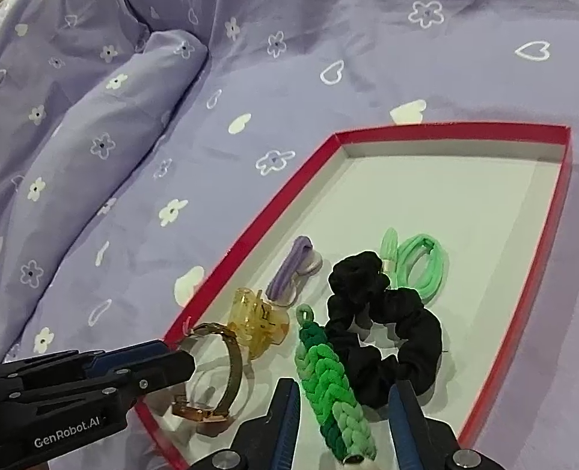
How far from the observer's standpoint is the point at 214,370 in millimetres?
237

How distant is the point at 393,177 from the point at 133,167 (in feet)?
1.681

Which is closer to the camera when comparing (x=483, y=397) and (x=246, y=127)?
(x=483, y=397)

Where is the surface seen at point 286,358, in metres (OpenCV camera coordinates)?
(-0.003, 0.073, 0.212)

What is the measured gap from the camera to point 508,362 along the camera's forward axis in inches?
5.11

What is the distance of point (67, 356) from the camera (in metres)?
0.203

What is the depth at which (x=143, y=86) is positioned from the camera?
62.0 cm

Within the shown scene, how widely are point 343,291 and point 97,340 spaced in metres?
0.281

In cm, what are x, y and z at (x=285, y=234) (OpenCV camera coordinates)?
(-0.3, -0.1, 30.3)

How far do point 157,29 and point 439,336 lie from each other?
0.873 metres

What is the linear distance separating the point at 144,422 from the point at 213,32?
67.7 centimetres

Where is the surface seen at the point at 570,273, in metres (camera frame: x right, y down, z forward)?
(0.141, 0.014, 0.148)

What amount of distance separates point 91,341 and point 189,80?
53.0 centimetres

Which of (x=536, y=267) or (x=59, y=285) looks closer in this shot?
(x=536, y=267)

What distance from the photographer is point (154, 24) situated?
2.373 feet

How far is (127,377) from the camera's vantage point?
6.41 inches

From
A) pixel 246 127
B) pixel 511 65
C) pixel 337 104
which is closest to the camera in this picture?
pixel 511 65

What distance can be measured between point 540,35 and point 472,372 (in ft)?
1.110

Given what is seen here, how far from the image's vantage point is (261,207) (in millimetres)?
340

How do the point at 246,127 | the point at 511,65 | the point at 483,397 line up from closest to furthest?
the point at 483,397
the point at 511,65
the point at 246,127

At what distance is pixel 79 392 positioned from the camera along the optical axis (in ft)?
0.449

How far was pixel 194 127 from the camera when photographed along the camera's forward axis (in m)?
0.583

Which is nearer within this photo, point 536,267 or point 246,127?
point 536,267
